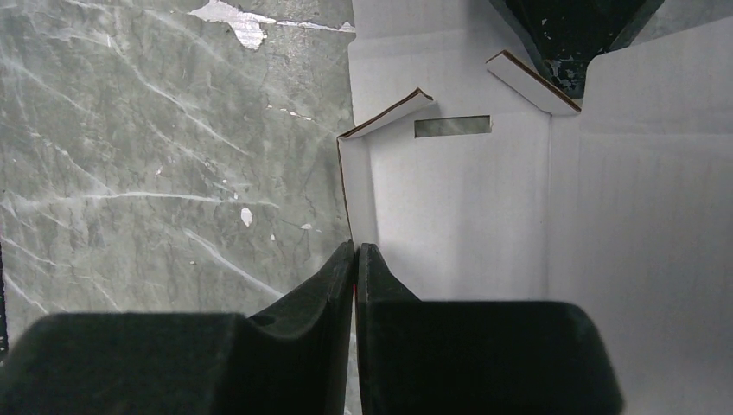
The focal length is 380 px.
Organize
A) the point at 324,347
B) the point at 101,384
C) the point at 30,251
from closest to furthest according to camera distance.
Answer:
the point at 101,384, the point at 324,347, the point at 30,251

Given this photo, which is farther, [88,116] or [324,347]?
[88,116]

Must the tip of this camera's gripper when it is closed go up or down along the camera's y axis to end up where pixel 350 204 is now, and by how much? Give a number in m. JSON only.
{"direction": "up", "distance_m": 0.019}

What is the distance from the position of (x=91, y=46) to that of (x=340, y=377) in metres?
0.180

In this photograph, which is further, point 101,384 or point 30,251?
point 30,251

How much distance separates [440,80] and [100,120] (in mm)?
156

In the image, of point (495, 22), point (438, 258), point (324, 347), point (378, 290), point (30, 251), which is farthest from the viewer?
point (30, 251)

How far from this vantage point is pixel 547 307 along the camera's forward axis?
1.37 inches

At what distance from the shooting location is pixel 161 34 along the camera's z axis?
16.1cm

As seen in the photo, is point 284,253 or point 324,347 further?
point 284,253

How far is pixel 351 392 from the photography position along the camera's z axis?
0.107 meters

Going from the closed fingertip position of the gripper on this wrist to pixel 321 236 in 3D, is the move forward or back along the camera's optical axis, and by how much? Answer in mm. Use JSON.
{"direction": "forward", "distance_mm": 20}

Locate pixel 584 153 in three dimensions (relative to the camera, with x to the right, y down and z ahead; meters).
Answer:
(0.075, -0.018, 0.132)

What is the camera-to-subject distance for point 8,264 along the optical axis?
196mm

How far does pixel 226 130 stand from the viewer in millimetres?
165

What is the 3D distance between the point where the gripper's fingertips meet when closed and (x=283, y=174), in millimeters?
50

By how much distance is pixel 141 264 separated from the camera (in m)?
0.185

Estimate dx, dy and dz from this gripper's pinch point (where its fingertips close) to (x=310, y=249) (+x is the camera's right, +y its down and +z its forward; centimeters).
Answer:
(-2.3, 0.1, 2.2)

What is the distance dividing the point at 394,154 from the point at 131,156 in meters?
0.123

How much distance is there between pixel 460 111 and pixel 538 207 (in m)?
0.051

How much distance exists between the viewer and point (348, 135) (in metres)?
0.154

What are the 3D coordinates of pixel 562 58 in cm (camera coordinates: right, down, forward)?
(6.7, -5.2, 13.3)

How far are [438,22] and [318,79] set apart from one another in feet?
0.172

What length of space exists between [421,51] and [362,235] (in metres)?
0.079

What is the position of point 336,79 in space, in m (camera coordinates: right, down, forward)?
(-0.015, -0.052, 0.155)

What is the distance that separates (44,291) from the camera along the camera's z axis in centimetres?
19.7

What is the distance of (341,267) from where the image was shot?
115mm
